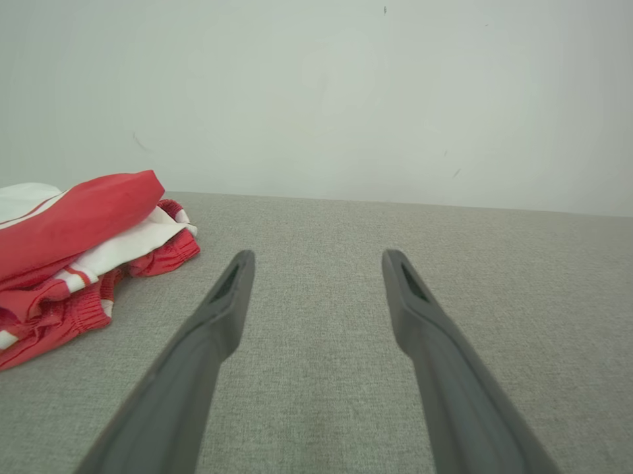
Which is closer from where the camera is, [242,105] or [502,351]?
[502,351]

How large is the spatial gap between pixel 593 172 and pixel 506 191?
169 millimetres

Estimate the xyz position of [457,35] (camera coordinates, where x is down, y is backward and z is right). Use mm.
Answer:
(-311, -483, 216)

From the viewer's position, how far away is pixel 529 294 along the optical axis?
27.3cm

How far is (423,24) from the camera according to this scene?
1.551ft

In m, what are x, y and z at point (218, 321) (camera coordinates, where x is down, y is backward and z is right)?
(0.021, -0.080, -0.024)

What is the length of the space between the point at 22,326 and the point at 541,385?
0.321m

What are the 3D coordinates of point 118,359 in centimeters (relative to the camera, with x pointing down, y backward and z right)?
(7.6, -19.9, -12.4)

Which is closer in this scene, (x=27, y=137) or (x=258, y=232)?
(x=258, y=232)

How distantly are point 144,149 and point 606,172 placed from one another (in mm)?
860

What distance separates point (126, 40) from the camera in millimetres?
467

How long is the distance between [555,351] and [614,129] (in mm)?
572

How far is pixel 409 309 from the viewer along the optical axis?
83 millimetres

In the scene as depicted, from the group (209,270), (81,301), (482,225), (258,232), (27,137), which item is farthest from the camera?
(27,137)

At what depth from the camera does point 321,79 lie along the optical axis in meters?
0.507

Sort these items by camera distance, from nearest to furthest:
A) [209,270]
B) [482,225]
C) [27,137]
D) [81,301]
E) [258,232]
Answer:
1. [81,301]
2. [209,270]
3. [258,232]
4. [482,225]
5. [27,137]

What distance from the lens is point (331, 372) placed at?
20.1 cm

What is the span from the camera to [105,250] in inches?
9.00

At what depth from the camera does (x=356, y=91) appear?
518 mm

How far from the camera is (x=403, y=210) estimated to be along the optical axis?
0.418 metres

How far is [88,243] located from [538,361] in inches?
12.61

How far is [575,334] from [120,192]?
36.1 centimetres
